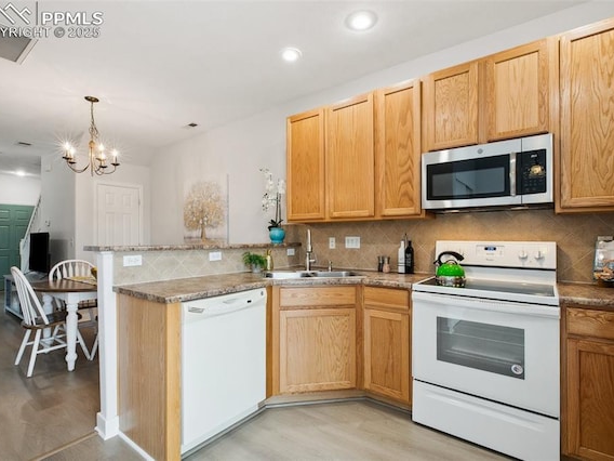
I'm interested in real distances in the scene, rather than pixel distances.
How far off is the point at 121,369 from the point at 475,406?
7.04 feet

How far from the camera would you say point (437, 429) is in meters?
2.00

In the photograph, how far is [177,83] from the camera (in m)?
3.15

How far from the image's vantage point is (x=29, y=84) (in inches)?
123

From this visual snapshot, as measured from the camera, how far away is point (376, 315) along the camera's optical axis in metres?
2.30

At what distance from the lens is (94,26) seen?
2256mm

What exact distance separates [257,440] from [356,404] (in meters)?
0.80

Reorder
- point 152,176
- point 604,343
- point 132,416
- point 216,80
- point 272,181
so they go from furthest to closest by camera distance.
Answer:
point 152,176 → point 272,181 → point 216,80 → point 132,416 → point 604,343

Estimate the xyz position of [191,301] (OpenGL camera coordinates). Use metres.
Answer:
(-0.63, -0.39, -1.77)

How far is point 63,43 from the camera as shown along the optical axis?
2.46 m

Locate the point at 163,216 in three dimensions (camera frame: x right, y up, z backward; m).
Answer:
(-2.40, 0.23, -5.41)

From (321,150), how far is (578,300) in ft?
6.78

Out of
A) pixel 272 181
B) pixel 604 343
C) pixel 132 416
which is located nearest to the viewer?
pixel 604 343

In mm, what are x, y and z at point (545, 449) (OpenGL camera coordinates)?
(1245, -1141, -1639)

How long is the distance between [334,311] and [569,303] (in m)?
1.39

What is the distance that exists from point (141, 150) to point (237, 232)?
8.71 ft

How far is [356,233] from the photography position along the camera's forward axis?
3.01 meters

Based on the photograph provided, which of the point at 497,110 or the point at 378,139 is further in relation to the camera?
the point at 378,139

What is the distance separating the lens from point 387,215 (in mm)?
2502

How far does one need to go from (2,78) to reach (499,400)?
15.4 feet

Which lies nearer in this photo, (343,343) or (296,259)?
(343,343)

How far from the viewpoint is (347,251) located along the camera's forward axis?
120 inches
